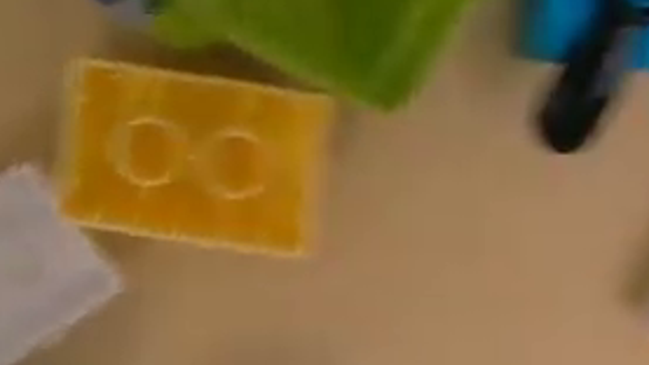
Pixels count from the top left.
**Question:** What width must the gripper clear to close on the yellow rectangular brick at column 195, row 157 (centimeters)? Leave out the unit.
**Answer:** 3.3

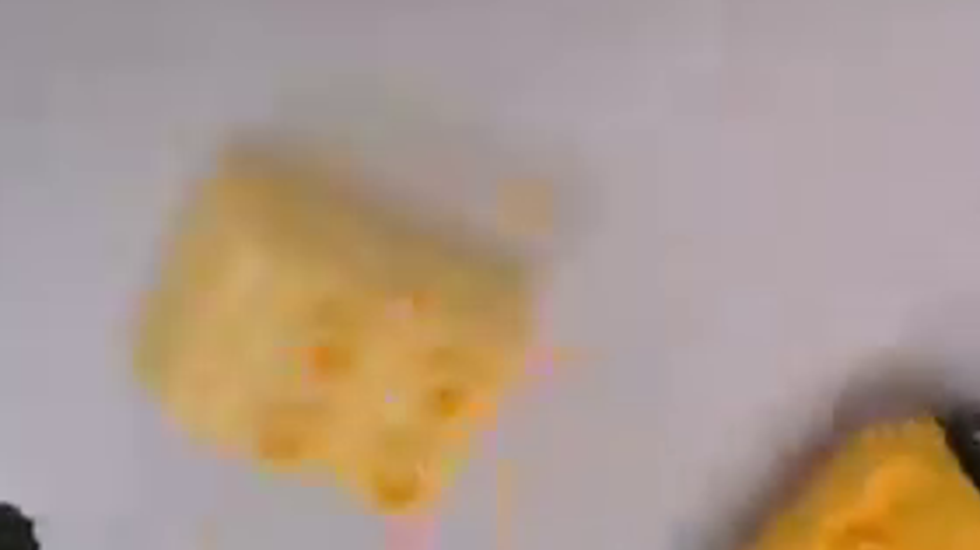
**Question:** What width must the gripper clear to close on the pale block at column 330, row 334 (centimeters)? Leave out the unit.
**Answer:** 4.8

